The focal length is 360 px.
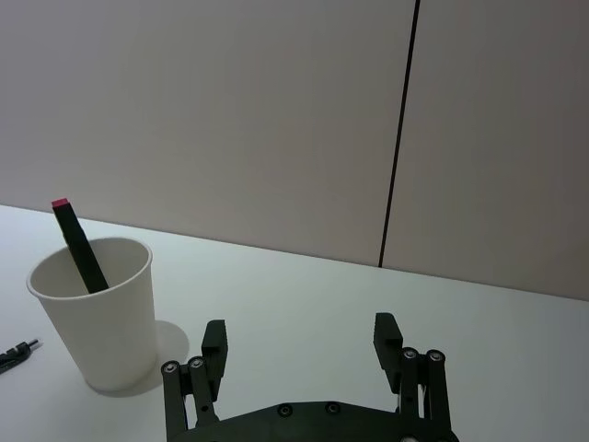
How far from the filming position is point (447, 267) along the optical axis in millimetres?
455

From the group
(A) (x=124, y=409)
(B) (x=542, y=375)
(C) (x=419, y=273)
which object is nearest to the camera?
(A) (x=124, y=409)

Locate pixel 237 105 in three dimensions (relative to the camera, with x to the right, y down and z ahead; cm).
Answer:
(-6.5, -14.0, 43.6)

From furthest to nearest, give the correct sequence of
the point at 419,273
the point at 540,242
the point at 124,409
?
the point at 419,273, the point at 540,242, the point at 124,409

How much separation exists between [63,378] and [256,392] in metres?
0.174

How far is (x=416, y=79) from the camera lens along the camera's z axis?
37.0cm

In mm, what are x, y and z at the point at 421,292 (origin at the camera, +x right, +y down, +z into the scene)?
(155, 85, 435)

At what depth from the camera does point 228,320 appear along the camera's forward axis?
38.9 centimetres

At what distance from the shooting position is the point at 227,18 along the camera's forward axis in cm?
39.3

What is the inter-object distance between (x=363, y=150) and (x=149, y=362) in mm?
310

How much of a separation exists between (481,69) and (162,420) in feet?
1.395

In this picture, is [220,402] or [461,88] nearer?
[220,402]

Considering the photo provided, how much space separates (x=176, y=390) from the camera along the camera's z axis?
0.137m

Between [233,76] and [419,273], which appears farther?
[419,273]

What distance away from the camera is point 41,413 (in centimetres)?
29.3

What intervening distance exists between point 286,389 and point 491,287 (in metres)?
0.287

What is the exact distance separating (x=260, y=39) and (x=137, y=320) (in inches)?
12.25

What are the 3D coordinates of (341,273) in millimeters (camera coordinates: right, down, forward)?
(64, 67, 468)

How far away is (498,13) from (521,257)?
0.865 ft

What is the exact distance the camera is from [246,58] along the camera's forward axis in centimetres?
40.8

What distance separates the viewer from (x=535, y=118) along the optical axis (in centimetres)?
35.3

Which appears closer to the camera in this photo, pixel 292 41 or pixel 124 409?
pixel 124 409

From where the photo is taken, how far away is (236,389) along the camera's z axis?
1.035ft
